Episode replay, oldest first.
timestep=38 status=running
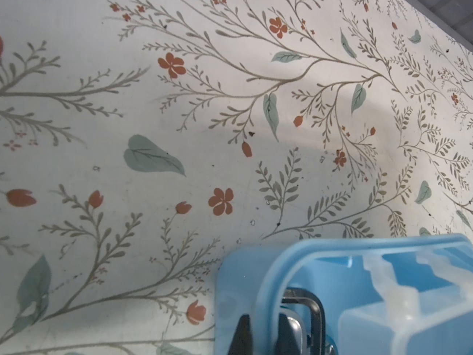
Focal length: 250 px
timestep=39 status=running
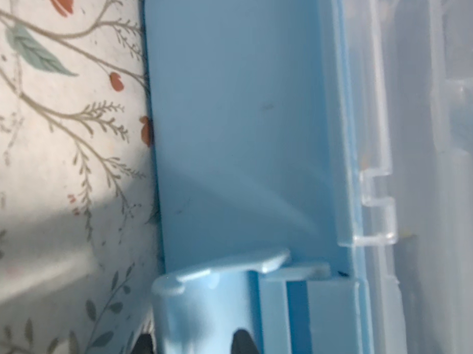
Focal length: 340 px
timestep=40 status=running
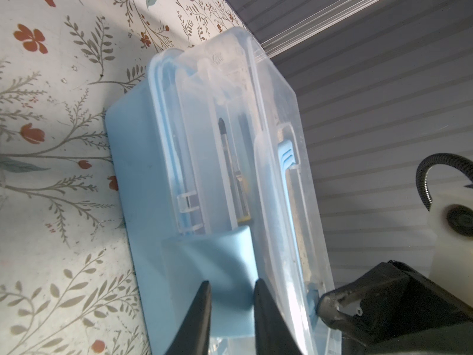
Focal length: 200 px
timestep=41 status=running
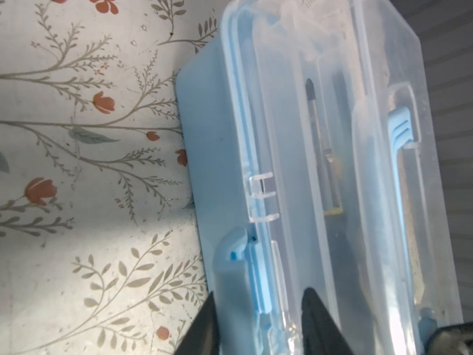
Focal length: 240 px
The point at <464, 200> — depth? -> Roughly 51.4 cm.
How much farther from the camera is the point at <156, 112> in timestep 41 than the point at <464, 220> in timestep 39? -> 5.1 cm.
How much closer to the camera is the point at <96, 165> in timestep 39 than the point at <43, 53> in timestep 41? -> 3.1 cm.
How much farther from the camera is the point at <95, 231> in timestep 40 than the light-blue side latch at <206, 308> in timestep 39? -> 3.8 cm.
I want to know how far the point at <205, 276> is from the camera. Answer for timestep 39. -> Roughly 10.2 cm.
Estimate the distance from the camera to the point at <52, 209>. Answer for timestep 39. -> Roughly 8.2 cm.
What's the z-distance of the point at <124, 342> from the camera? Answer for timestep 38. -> Roughly 12.4 cm.
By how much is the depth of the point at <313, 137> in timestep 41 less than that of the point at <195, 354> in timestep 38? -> 3.3 cm.
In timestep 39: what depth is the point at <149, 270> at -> Roughly 12.9 cm.
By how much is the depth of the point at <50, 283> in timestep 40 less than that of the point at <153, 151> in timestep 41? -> 4.8 cm.
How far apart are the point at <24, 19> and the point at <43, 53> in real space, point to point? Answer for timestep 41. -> Roughly 1.5 cm.
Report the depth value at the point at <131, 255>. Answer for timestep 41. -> Roughly 15.1 cm.
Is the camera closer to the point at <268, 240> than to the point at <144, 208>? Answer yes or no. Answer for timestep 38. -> No.
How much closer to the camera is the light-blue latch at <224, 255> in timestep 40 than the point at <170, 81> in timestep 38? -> 5.3 cm.
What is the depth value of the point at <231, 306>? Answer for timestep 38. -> Roughly 14.0 cm.
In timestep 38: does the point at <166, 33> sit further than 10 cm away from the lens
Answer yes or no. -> Yes.
